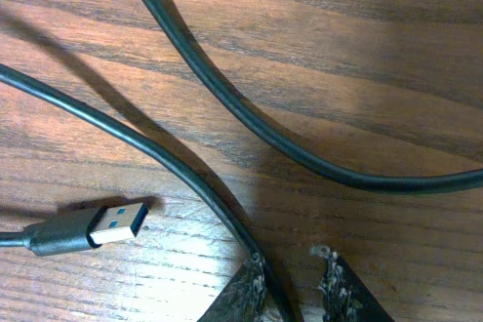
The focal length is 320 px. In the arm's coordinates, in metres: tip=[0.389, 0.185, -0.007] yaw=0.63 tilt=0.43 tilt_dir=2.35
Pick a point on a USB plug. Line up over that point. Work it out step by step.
USB plug: at (90, 231)
Going straight down, the gripper lands at: (287, 285)
Error right in the picture ≈ -0.058 m
Error up in the picture ≈ 0.017 m
Picture right, in the arm's axes = (cos(yaw), sin(yaw)) = (cos(0.63), sin(0.63)) = (0.808, 0.589)
Picture up, in the arm's axes = (-sin(yaw), cos(yaw)) = (-0.589, 0.808)
Move = error right × picture right + error up × picture up = -0.058 × (0.808, 0.589) + 0.017 × (-0.589, 0.808) = (-0.057, -0.020) m
Target = tip + move = (0.389, 0.185) + (-0.057, -0.020) = (0.332, 0.165) m
Length of the move = √((-0.057)² + (-0.020)²) = 0.060 m
Lined up to begin with (within 0.02 m)? 0.060 ≥ 0.02, so no
